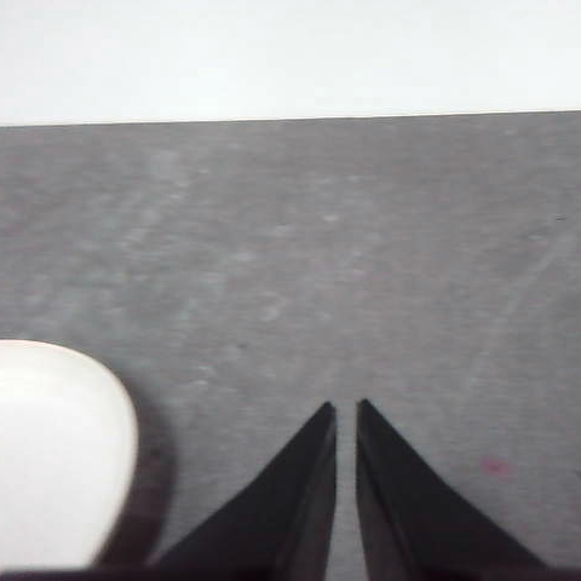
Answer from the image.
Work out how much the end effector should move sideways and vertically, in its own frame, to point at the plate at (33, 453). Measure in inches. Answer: 5.8 to the left, 3.8 down
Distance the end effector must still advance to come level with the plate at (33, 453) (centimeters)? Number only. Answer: 11.1
